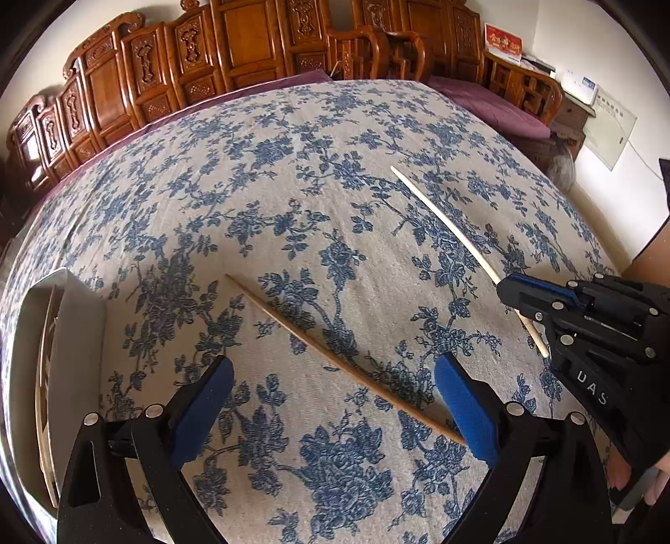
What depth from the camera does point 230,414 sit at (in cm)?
12.6

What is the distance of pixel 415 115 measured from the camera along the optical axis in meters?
0.31

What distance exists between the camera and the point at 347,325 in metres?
0.15

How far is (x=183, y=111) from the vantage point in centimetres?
71.5

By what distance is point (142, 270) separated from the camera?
0.18 meters

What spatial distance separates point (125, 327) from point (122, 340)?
0.036 ft

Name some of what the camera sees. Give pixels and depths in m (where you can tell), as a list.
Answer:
- metal tray (80, 335)
- printed sheet (609, 128)
- brown chopstick (334, 358): 0.141 m

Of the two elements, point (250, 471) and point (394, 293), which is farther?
point (394, 293)

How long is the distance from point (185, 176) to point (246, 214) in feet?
0.43

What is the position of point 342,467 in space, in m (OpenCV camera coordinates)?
(0.004, 0.096, 0.111)

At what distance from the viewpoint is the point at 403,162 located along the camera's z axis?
0.789 ft

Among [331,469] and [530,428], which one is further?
[331,469]

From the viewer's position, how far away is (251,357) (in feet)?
0.47

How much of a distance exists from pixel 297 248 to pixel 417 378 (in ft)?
0.39

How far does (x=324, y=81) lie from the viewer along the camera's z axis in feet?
2.33

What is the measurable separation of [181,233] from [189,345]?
0.11 metres

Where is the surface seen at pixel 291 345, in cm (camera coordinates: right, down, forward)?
(-2.6, 3.6, 14.8)

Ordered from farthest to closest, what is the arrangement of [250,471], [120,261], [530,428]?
[120,261]
[250,471]
[530,428]
